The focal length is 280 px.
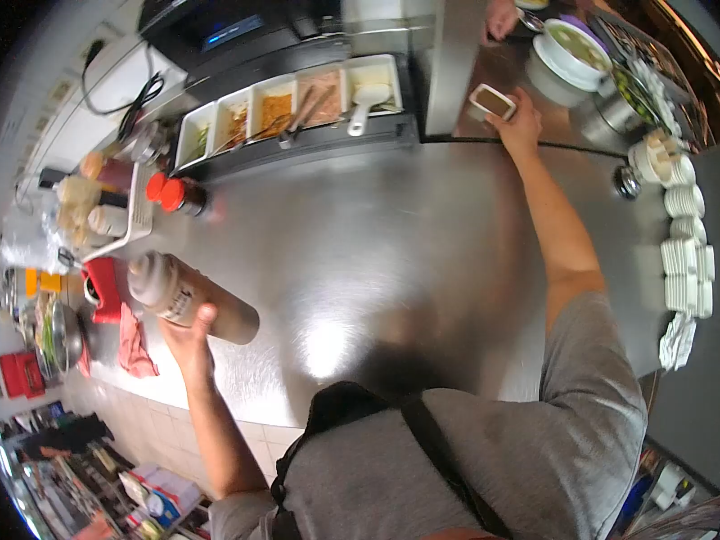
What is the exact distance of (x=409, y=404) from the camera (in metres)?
0.291

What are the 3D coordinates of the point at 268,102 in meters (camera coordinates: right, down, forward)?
(-0.186, -0.332, 0.455)

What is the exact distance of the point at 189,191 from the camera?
1.664ft

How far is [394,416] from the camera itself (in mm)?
277

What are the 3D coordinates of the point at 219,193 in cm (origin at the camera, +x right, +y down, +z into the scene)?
(-29.0, -15.8, 50.2)

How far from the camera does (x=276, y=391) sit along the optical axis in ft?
1.559

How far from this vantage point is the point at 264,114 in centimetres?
46.0

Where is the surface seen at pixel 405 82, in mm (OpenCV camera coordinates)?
(70, -317, 385)

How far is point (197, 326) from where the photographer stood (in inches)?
10.45

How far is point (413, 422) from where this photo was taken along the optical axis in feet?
0.832

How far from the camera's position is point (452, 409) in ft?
0.826

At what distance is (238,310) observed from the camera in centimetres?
35.7
